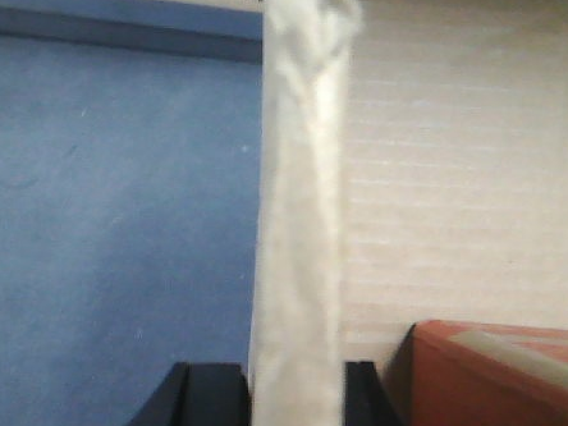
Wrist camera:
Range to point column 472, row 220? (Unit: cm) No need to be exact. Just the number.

26

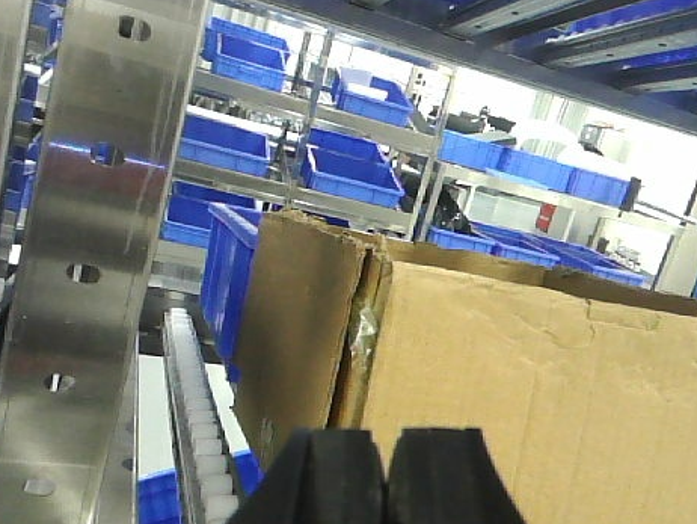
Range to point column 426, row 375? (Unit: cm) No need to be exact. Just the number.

40

